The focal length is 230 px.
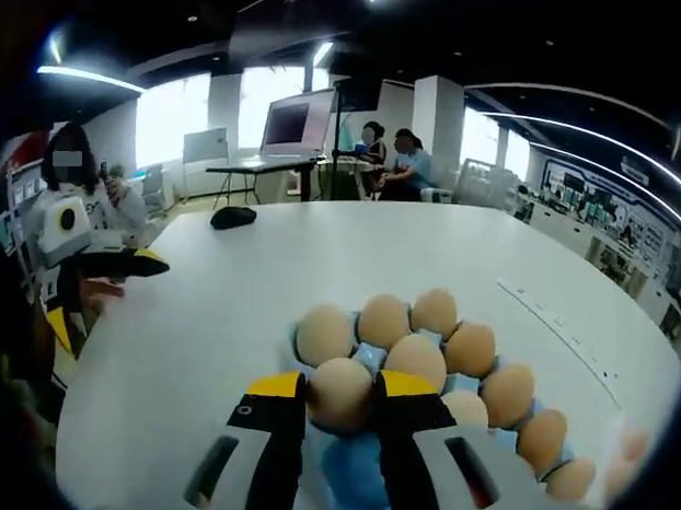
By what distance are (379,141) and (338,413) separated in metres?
2.690

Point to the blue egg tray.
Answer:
(354, 476)

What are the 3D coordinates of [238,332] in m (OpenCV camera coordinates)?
(-0.096, 0.072, 0.193)

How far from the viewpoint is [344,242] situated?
1.263 feet

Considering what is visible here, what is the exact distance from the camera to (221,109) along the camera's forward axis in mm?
3309

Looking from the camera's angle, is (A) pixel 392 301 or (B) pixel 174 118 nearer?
(A) pixel 392 301

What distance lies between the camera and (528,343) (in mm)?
182

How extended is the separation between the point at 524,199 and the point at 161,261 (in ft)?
9.883

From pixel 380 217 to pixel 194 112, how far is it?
467.4cm

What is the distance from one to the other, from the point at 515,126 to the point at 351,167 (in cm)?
638.8

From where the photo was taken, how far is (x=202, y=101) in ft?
10.023

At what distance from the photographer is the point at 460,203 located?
5.560 feet

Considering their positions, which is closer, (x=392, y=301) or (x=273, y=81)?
(x=392, y=301)

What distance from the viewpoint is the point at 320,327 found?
5.66 inches

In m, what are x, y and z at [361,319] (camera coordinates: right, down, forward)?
(0.016, 0.047, 0.163)

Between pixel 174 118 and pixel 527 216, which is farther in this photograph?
pixel 174 118

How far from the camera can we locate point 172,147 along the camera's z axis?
3213mm

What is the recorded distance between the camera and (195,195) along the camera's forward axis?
3.842 meters
